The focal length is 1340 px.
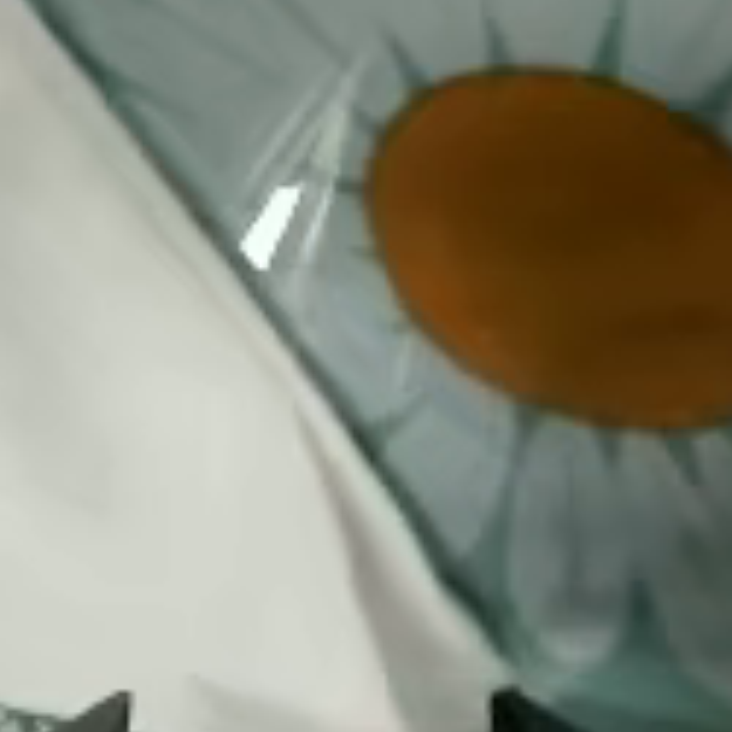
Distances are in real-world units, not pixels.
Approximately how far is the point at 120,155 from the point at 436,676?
10.1cm

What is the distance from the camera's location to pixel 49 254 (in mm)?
179

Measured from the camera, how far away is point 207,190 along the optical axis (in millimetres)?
159

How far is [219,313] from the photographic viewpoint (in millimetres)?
173

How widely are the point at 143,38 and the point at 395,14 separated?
0.031 m

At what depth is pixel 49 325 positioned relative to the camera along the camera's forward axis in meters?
0.191

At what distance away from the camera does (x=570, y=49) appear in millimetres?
125

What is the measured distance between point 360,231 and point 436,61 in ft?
0.088

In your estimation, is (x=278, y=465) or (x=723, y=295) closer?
(x=723, y=295)

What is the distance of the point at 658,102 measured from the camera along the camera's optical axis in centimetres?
12.5

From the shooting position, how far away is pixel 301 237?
0.159 metres

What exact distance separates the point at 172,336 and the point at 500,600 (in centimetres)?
6.3

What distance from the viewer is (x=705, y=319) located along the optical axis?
143 millimetres

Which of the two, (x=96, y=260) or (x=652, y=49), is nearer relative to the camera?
(x=652, y=49)

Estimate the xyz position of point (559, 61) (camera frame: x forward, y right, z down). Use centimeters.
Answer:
(12.6, 1.8, -2.8)

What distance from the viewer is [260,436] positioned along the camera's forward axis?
7.42 inches

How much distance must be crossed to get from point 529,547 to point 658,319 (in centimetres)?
5.1

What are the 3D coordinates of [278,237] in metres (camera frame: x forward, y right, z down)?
(0.160, -0.010, -0.015)

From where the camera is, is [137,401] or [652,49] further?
[137,401]

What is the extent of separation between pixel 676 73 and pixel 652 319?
0.031 m

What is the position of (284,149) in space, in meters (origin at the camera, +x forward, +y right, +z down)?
(0.149, -0.009, -0.024)
